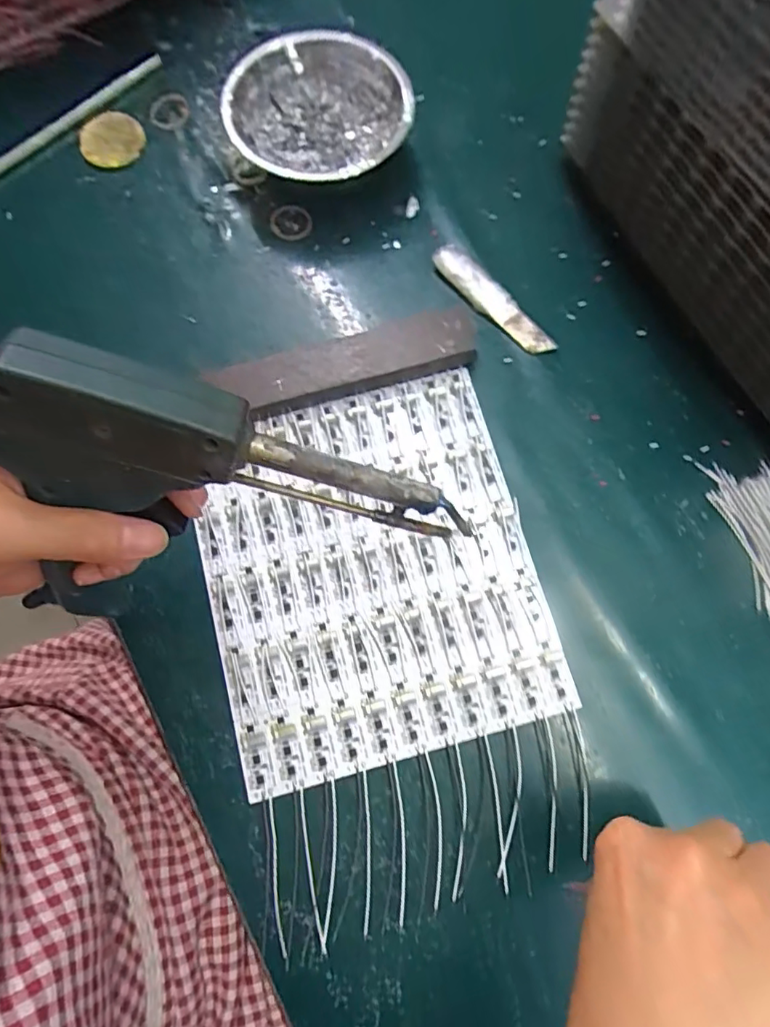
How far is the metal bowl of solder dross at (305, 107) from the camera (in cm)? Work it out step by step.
Edge pixels: (220, 107), (415, 107)
Actual size: about 13.7 cm
Size in the image = 415 - 220 = 195 px
Focal length: about 530 px
Distance from the camera = focal length * actual size / size in the image = 530 * 13.7 / 195 = 37.2 cm
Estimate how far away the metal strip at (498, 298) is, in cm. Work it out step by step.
Edge pixels: (439, 248), (545, 353)
Actual size: about 10.3 cm
Size in the image = sqrt((545 - 439)^2 + (353 - 248)^2) = 149 px
Distance from the camera = focal length * actual size / size in the image = 530 * 10.3 / 149 = 36.6 cm
